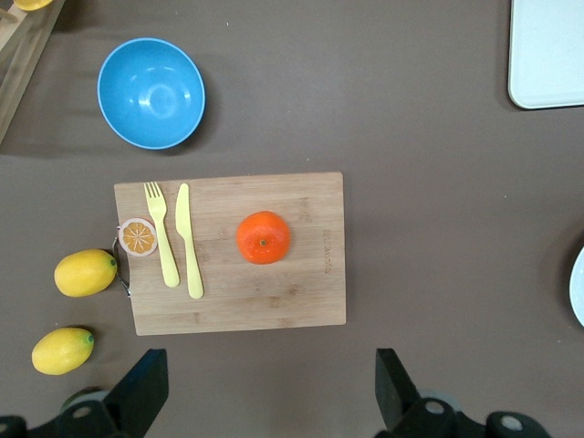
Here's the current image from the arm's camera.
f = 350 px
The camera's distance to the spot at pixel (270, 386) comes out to 58.6 centimetres.
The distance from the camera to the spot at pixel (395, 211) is 53.8 centimetres.
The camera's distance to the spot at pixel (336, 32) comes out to 48.8 centimetres.
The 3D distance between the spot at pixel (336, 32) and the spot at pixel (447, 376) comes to 57.0 centimetres.
